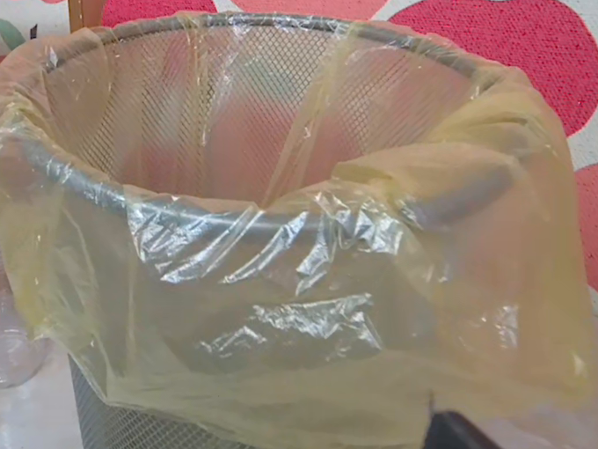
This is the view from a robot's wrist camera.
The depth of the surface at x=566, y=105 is 0.61 metres.
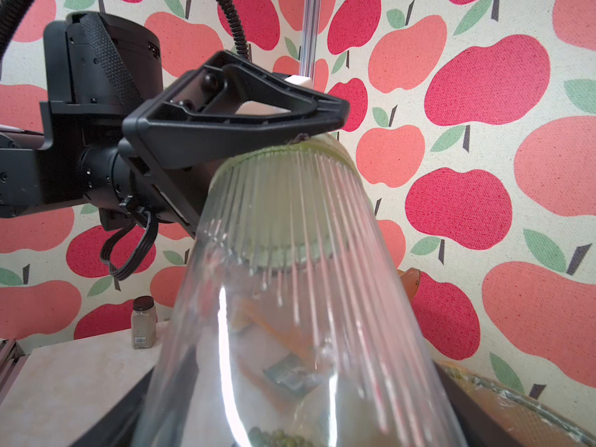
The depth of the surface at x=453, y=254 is 0.49 metres.
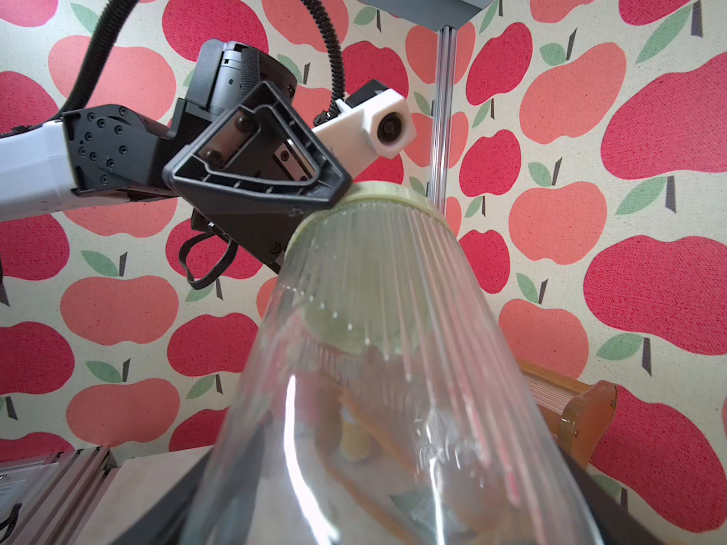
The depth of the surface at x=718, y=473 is 0.33 metres.
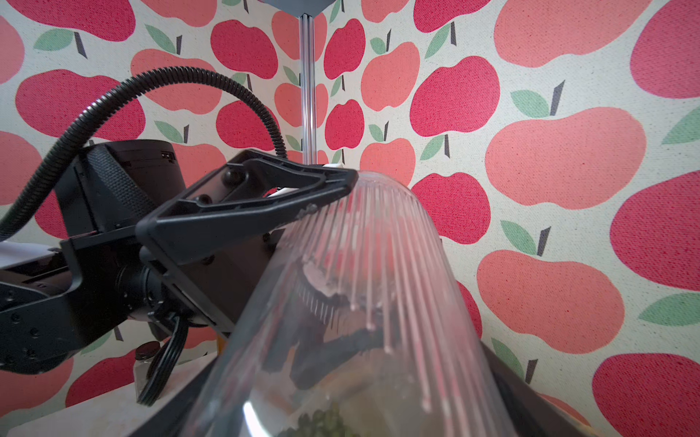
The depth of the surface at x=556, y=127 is 0.37 metres.
